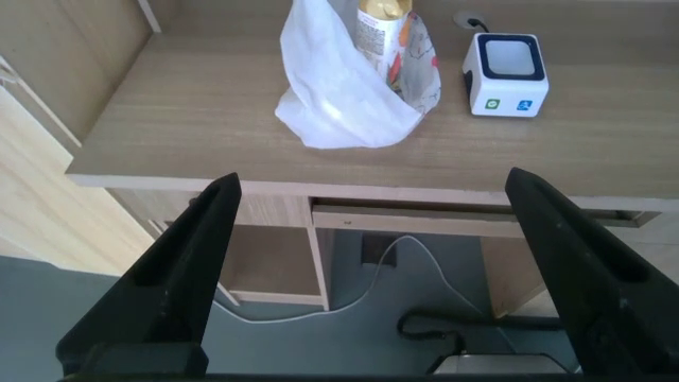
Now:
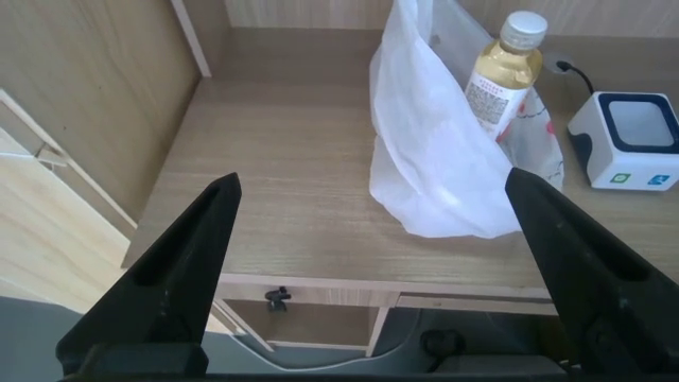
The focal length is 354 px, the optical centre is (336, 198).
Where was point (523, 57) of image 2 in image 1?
out of view
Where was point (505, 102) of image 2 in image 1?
[383, 33]
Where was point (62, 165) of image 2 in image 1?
[11, 81]
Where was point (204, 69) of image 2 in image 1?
[154, 24]
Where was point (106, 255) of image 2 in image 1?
[67, 186]
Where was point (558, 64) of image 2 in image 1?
[469, 21]
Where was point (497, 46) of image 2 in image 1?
out of view
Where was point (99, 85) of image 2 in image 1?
[46, 21]
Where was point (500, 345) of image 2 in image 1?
[451, 300]
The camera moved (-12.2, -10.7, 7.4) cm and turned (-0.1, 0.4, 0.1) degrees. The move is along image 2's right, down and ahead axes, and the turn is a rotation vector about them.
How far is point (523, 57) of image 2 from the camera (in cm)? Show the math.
Match in image 1: out of view, so can't triangulate
Depth ≈ 33.8 cm
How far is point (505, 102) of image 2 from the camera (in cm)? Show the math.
Match in image 1: (383, 33)
Lens distortion: small
Corrected for the turn = (383, 33) rotated by (0.1, -0.4, -0.1) degrees = (380, 32)
Shift in x = 380 − 505 = -125 px
Pixels from centre = 380 − 336 = 44 px
Depth = (focal length × move right − pixels from centre × move ahead) ÷ shift = (354 × (-12.2) − 44 × 7.4) ÷ (-125) = (-4318.8 − 325.6) ÷ (-125) = -4644.4 ÷ (-125) = 37.2 cm
